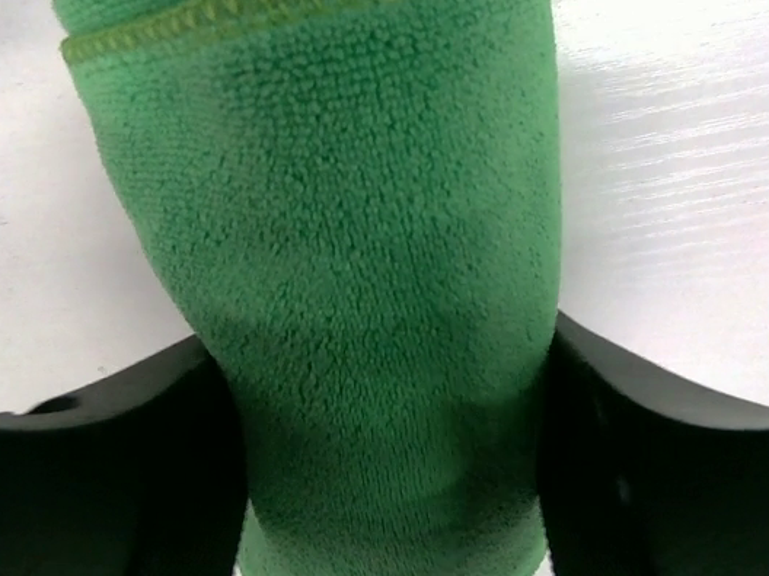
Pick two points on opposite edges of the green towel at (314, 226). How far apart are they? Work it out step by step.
Actual span ≈ 6.7 cm
Edges: (136, 226), (560, 226)
Span in pixels = 560 − 136 = 424 px
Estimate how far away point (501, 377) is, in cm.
9.4
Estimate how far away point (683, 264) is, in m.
0.144
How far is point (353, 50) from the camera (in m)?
0.071
